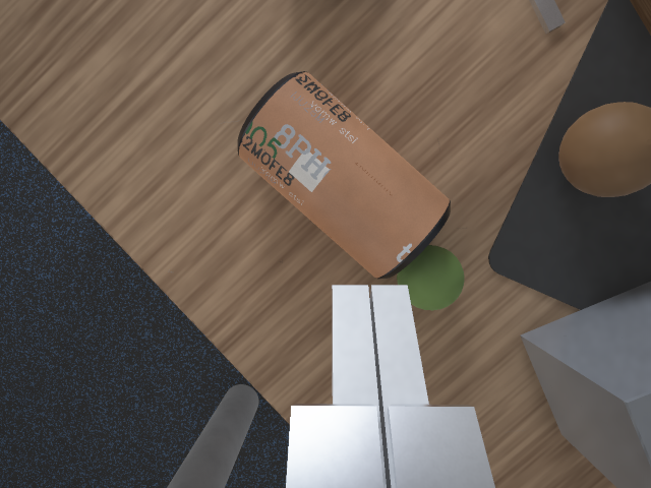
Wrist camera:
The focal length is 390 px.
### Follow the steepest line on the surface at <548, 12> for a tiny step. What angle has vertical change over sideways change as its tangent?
approximately 0 deg

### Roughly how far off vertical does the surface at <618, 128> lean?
approximately 55 deg

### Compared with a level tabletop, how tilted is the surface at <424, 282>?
approximately 22 deg

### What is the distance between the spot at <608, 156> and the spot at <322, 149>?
approximately 6.3 inches

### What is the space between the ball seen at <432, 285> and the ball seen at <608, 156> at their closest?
approximately 3.4 inches

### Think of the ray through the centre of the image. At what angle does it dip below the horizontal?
approximately 86 deg

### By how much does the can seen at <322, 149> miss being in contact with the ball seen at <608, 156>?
approximately 3.0 inches

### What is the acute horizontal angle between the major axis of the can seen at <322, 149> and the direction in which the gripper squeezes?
approximately 42 deg

